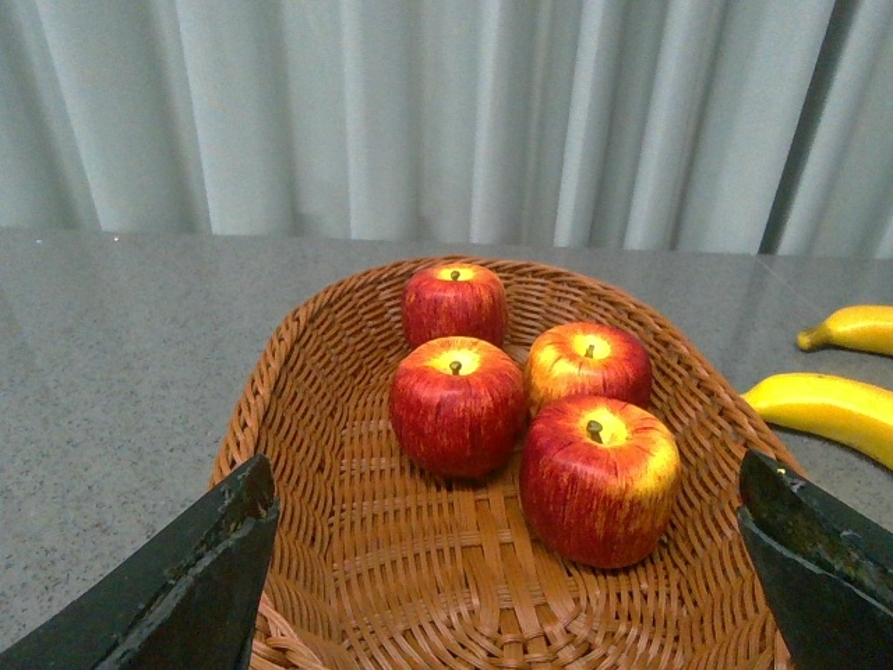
(1) Is the apples located at (602, 476) less than 8.3 centimetres from where the fingers end?
Solution: no
